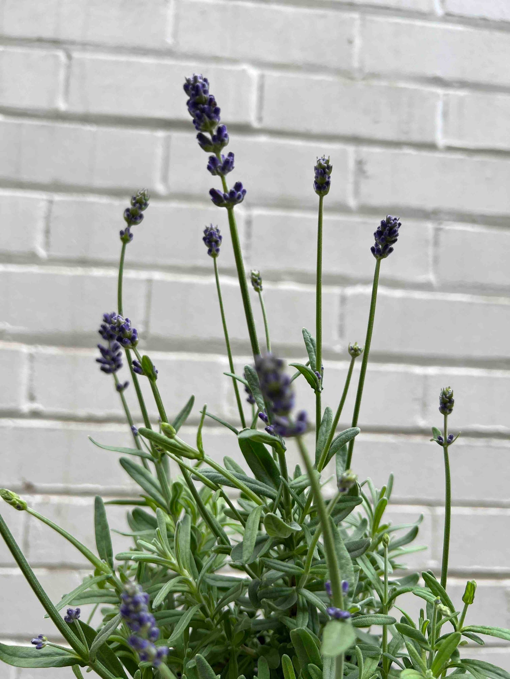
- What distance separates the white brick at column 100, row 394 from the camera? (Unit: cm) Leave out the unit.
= 103.4
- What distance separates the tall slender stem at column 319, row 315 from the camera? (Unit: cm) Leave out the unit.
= 51.7
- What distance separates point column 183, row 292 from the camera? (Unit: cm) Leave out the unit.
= 104.7
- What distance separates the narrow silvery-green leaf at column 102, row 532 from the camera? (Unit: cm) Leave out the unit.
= 57.8
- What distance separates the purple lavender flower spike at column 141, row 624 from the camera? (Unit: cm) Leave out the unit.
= 37.1
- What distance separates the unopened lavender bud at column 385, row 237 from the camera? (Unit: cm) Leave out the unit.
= 51.1
